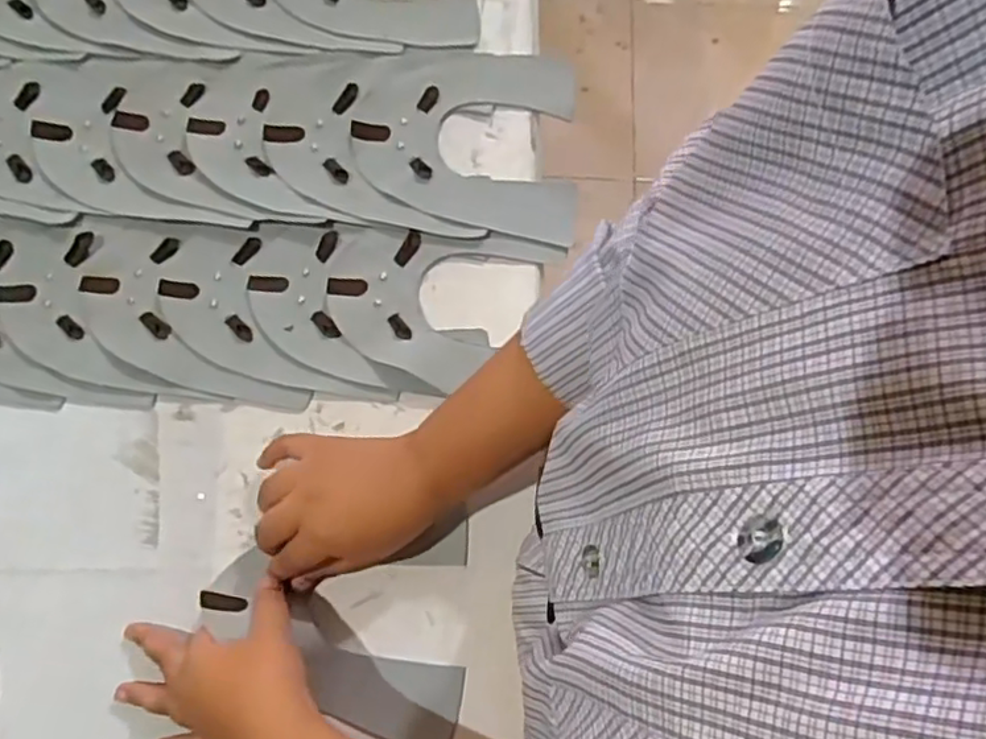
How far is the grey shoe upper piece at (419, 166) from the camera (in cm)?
53.9
